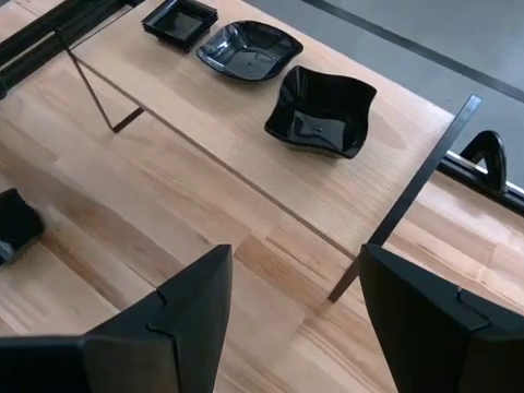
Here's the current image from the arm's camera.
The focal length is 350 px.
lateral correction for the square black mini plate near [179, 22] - 4.4 inches left
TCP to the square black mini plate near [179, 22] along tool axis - 13.9 inches
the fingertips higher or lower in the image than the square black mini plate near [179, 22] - lower
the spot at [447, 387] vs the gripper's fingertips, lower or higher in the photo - lower
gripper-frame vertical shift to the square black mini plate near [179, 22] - 4.0 inches up
